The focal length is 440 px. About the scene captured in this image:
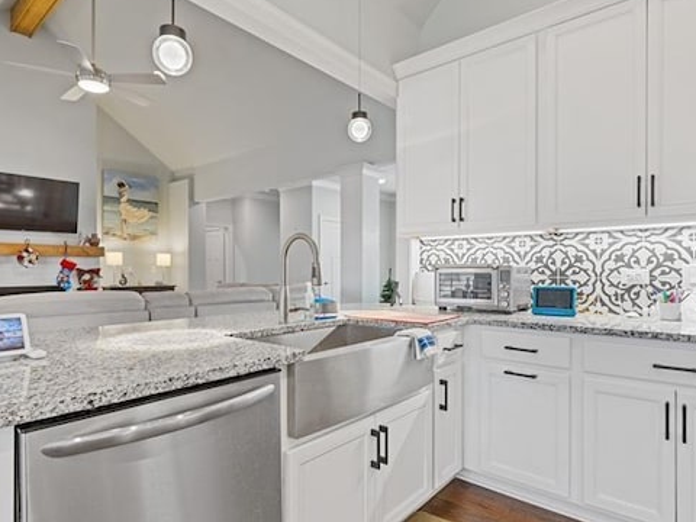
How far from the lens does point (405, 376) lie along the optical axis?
1872mm

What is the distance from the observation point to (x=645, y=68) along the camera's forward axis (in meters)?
2.32

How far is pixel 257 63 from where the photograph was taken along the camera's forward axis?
5.65 metres

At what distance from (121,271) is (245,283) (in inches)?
91.4

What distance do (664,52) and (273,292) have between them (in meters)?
3.66

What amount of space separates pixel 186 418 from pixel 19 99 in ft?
24.7

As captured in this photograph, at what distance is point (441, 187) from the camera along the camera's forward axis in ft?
10.2

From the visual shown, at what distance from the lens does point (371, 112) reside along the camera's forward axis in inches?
222

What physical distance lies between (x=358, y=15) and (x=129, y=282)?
7057 millimetres

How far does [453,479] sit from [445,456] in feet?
1.08

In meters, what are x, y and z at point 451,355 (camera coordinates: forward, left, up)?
(2.32, -0.54, -0.50)

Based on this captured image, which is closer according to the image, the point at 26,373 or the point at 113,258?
the point at 26,373

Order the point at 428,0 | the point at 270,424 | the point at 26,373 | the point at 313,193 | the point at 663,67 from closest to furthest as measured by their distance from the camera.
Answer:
the point at 26,373 → the point at 270,424 → the point at 663,67 → the point at 428,0 → the point at 313,193

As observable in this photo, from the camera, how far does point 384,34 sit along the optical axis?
134 inches

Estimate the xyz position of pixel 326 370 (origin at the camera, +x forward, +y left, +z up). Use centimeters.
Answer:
(146, 7, -36)

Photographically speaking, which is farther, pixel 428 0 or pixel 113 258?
pixel 113 258

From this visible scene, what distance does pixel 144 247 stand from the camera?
869 cm

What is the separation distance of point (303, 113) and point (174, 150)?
11.3 ft

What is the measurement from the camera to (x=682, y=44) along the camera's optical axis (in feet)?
7.32

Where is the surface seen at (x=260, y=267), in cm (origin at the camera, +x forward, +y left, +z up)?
(934, 185, -15)

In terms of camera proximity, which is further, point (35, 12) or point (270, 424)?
point (35, 12)

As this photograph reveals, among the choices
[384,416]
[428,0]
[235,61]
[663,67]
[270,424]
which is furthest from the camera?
[235,61]

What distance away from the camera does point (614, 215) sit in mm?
2410
